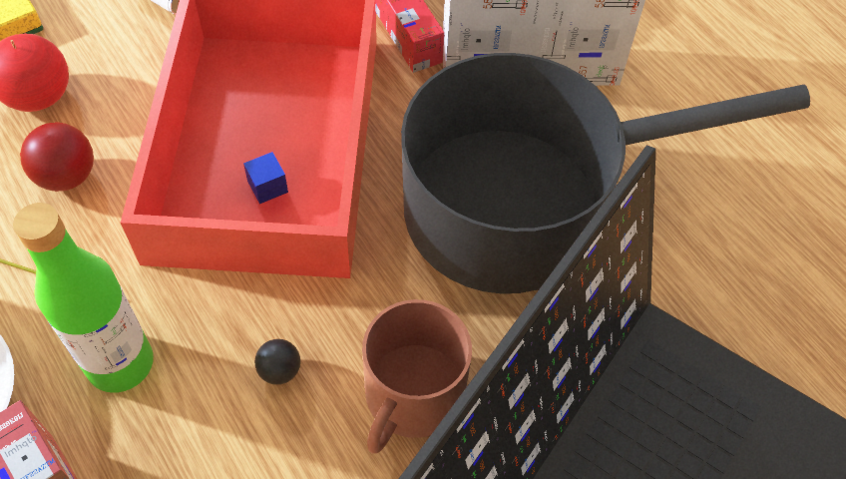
**Tell me the width of the cube located at (265, 178) in the real world. (Unit: millimetres) Roughly is fine. Digits only.**
33

**Give me the width of the ball located at (277, 361), please. (Unit: millimetres) Roughly is fine. Digits only.**
38

**Depth reading at the cube located at (265, 178), in millimetres? Roughly is fine. Digits only.**
914

